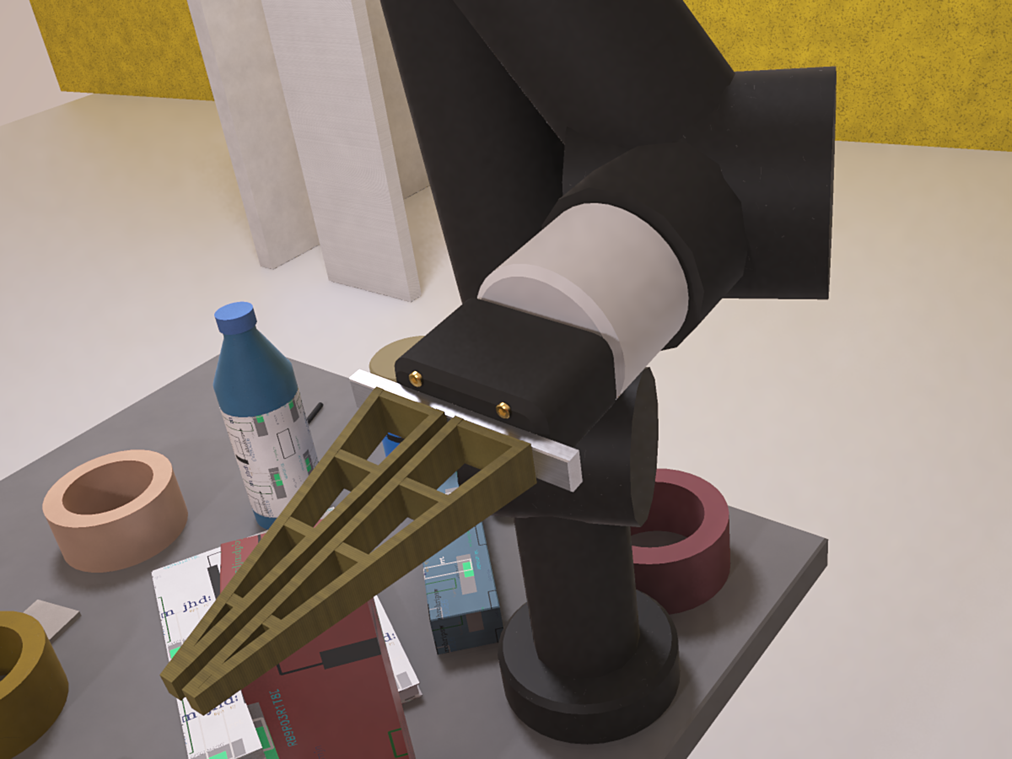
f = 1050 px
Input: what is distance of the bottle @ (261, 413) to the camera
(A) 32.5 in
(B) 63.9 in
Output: A
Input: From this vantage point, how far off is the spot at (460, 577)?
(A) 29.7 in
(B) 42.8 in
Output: A
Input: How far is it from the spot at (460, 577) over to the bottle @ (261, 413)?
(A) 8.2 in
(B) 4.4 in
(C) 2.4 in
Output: A
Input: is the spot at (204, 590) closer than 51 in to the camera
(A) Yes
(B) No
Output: A
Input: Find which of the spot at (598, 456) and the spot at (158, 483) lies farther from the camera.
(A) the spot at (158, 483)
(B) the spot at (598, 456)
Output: A
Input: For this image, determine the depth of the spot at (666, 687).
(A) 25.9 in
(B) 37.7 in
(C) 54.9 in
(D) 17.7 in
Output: A
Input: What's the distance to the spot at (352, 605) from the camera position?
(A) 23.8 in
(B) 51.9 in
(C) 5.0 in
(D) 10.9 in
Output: D
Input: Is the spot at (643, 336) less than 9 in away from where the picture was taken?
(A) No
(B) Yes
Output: A
